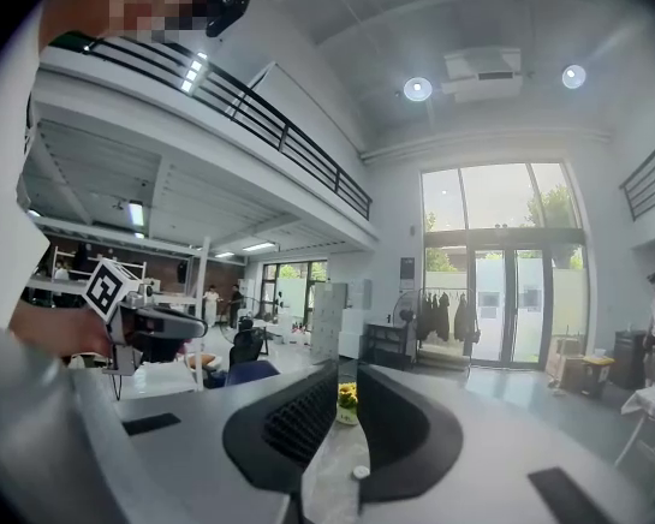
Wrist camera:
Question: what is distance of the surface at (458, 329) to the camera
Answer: Estimated at 2.7 m.

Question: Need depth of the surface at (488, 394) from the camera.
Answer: It's about 1.6 m away.

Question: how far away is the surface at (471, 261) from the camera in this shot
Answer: Depth: 3.0 m.

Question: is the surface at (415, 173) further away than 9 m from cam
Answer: No.

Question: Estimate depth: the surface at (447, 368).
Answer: About 2.7 m.

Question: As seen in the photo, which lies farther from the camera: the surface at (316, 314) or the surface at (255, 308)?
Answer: I think the surface at (255, 308).

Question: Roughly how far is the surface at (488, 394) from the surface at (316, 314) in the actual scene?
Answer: Just about 3.7 m.

